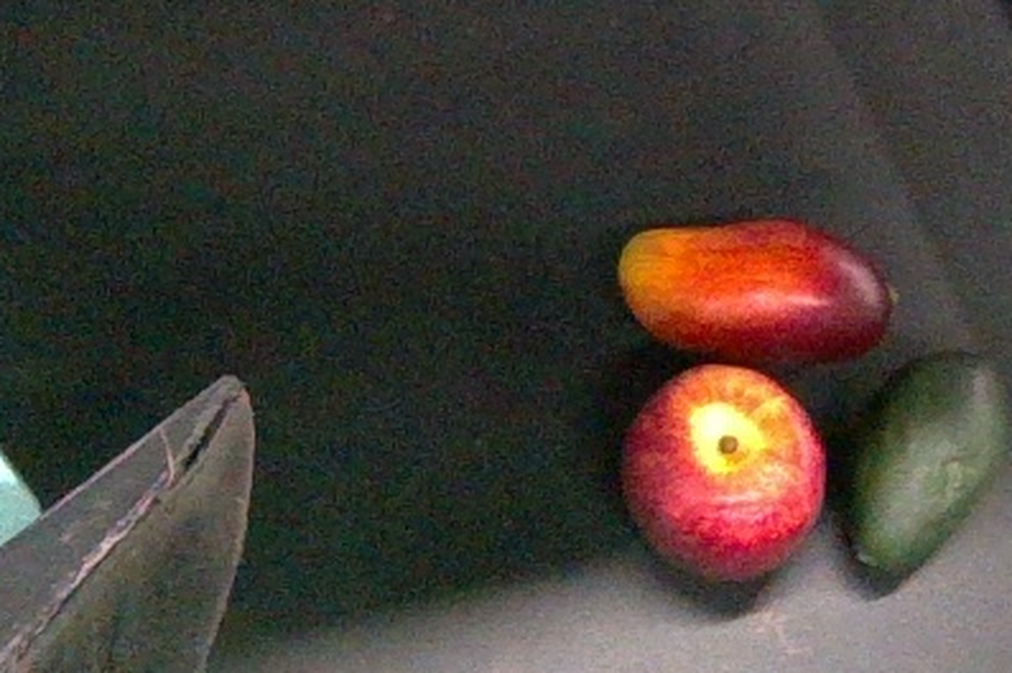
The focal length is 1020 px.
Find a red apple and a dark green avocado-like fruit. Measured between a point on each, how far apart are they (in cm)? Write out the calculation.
Red apple: pixel (725, 470), depth ≈ 38.7 cm
Dark green avocado-like fruit: pixel (918, 460), depth ≈ 40.6 cm
Offset in the image plane ≈ 8.1 cm
Depth offset = 40.6 − 38.7 = 1.9 cm
Straight-line distance = √(offset in the image plane² + depth offset²) = √(8.1² + 1.9²) = 8.3 cm
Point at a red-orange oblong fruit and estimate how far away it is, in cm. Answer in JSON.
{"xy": [755, 289], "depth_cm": 45.3}
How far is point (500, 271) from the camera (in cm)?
50.3
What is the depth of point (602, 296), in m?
0.495
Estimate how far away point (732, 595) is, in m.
0.415
